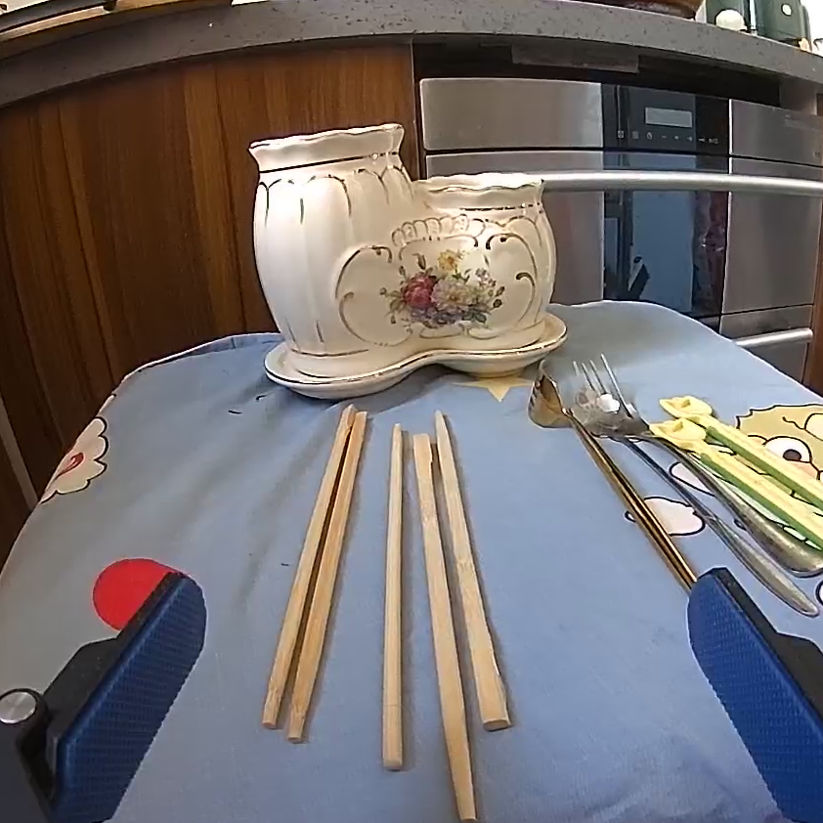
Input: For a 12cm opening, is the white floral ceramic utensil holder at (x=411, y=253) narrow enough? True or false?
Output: false
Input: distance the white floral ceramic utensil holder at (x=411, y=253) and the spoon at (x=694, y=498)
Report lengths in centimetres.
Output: about 18.7cm
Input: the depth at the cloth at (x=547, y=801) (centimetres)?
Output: about 12.5cm
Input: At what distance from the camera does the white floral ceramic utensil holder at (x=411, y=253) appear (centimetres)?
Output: about 31.1cm
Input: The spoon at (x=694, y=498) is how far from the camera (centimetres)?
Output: about 23.9cm
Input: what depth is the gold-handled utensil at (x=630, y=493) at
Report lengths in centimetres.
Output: about 24.3cm
